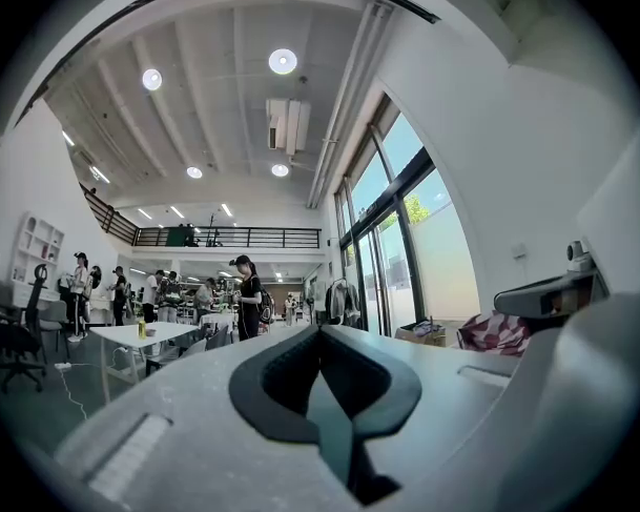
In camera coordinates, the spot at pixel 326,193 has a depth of 4.92 m.
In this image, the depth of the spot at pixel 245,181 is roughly 4.93 m.
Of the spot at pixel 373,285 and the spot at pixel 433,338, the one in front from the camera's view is the spot at pixel 433,338.
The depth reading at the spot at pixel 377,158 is 2.69 m.
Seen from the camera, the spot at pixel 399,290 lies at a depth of 2.26 m.
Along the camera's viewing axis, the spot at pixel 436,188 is 1.53 m out.
